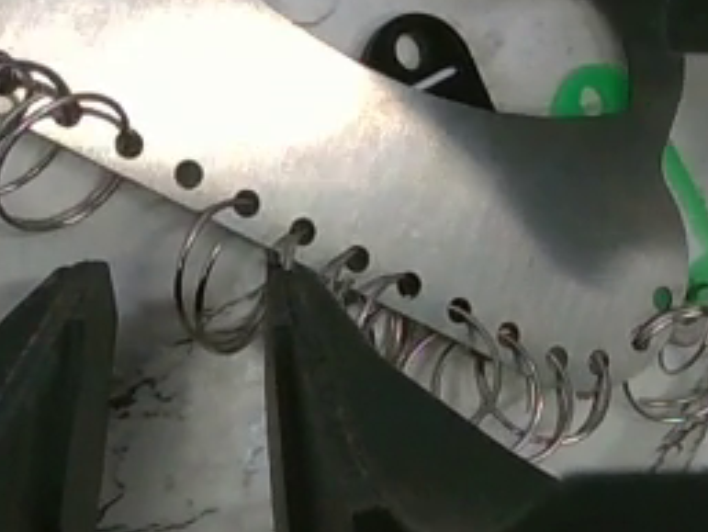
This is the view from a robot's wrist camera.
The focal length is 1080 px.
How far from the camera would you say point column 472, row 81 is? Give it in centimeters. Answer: 18.2
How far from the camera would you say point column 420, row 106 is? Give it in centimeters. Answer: 17.6
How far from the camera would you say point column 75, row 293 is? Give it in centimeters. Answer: 12.6
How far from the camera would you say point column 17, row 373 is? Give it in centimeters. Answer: 9.9
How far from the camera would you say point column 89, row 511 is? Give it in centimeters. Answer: 12.2
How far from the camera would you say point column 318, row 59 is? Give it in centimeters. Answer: 16.9
